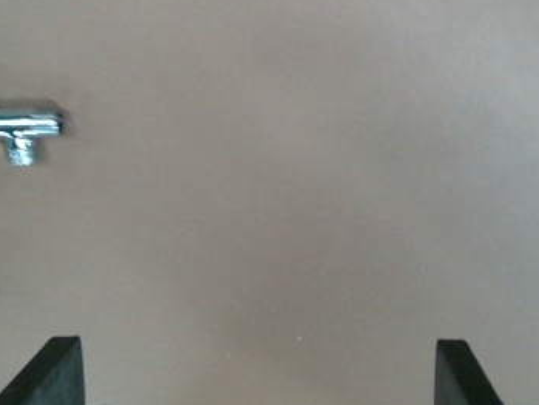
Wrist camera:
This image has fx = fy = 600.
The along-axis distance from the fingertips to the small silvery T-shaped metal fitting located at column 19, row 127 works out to 22.6 centimeters.
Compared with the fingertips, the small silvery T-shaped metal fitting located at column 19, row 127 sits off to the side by 16.9 centimeters to the left.
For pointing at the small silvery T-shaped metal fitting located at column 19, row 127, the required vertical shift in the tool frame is up.
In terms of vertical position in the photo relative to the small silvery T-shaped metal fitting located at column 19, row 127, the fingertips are further down.
